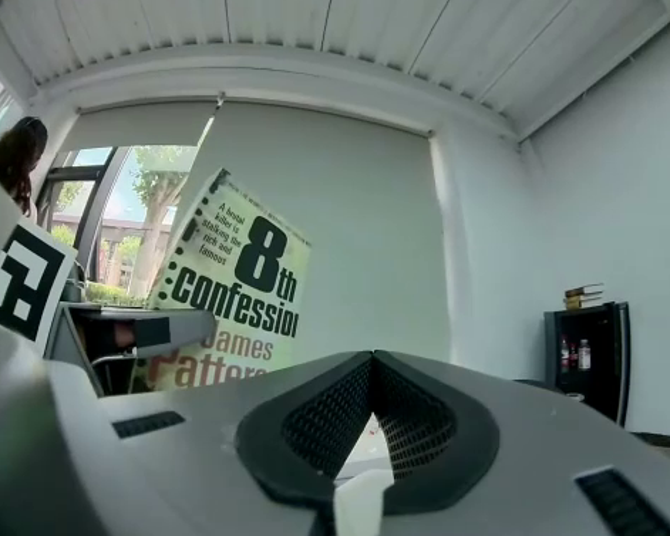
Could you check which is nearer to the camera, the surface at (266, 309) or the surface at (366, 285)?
the surface at (266, 309)

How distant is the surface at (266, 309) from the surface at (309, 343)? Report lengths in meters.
0.893 metres

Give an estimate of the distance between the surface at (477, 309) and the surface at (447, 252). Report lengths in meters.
0.424 metres

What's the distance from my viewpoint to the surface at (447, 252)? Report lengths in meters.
1.294 metres

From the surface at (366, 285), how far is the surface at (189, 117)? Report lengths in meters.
1.752 metres

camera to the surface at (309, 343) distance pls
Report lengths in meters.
1.090 metres

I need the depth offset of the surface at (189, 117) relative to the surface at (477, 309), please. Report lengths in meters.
0.203 metres

